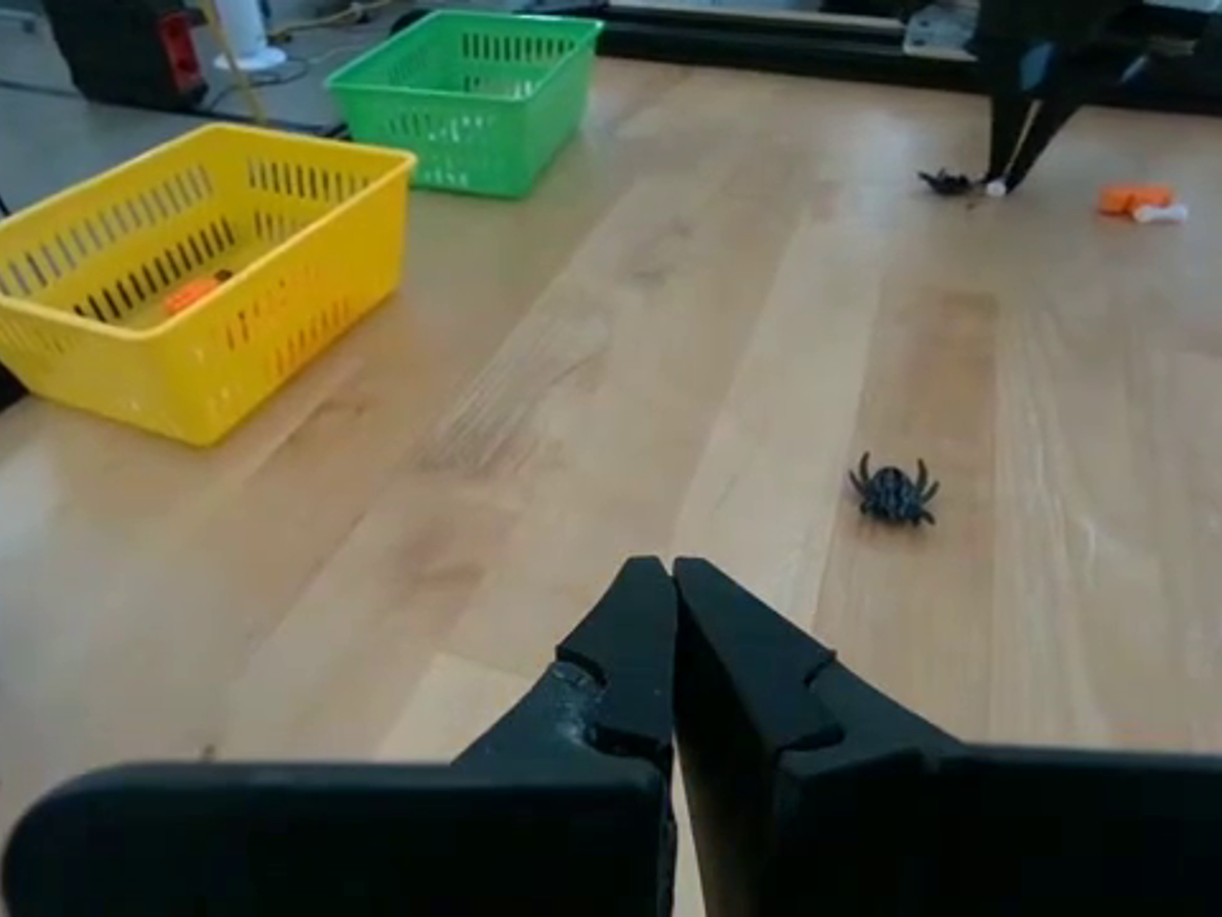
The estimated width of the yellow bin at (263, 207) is 155 mm.
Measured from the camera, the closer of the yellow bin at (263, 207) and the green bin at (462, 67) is the yellow bin.
